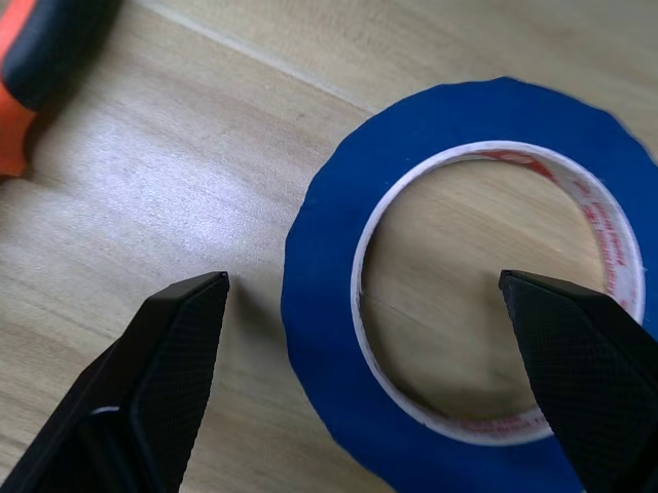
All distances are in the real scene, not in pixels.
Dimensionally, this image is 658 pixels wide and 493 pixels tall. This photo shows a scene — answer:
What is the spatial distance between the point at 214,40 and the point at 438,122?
0.069m

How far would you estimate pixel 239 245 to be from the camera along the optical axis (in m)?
0.113

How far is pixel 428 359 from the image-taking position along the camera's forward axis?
113 millimetres

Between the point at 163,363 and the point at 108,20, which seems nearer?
the point at 163,363

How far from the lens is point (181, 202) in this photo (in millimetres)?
113

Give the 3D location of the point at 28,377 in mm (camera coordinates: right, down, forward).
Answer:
(-78, 34, 105)

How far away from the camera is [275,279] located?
0.111m

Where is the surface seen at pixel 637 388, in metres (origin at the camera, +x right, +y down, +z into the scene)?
(0.047, 0.021, 0.060)

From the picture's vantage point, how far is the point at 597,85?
0.410 feet

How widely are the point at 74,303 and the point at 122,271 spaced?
16 mm

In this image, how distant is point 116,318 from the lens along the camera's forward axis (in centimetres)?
11.0

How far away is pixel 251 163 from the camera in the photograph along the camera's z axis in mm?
115

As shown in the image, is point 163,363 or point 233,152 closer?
point 163,363

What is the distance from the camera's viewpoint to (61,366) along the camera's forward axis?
0.348ft

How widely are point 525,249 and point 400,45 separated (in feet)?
0.235

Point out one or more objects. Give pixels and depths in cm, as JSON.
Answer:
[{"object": "blue tape", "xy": [442, 297], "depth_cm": 11.6}]
